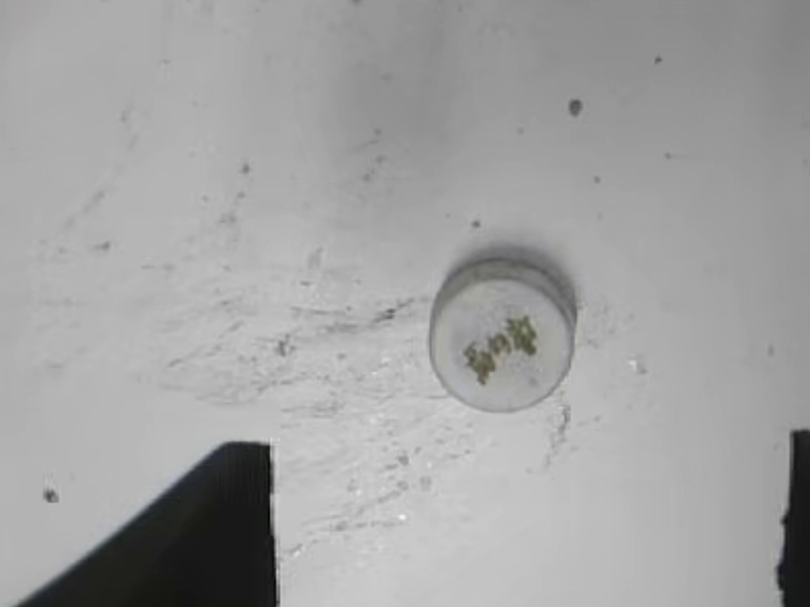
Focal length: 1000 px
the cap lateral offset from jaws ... 0.6 cm to the left
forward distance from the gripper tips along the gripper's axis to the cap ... 7.7 cm
